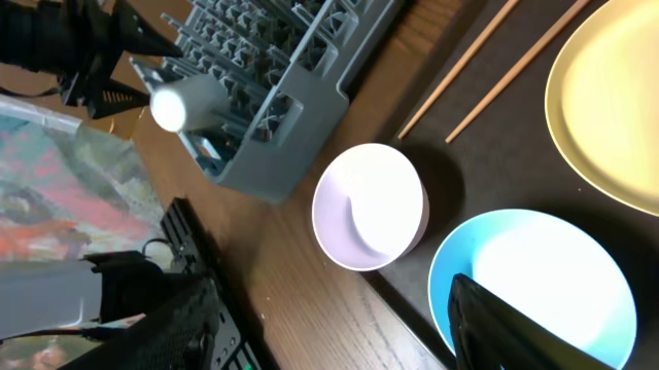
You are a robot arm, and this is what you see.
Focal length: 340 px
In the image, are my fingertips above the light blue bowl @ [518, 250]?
No.

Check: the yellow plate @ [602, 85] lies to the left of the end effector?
no

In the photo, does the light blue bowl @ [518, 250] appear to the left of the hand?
no

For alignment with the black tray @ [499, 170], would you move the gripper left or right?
The answer is right.

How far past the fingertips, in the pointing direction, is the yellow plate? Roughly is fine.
191mm from the fingertips.

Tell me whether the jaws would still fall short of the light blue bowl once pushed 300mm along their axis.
no

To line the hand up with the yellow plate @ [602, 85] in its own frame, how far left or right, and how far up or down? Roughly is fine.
Aligning the claw with the yellow plate @ [602, 85] in the gripper's frame takes 210mm right and 34mm up.

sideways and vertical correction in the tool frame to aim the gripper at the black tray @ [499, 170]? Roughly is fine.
In the gripper's own frame, pointing the fingers straight at the black tray @ [499, 170] calls for a shift of 149mm right and 38mm down.

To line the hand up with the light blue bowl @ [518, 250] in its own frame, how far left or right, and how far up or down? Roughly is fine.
It's 151mm right and 86mm down in the gripper's frame.

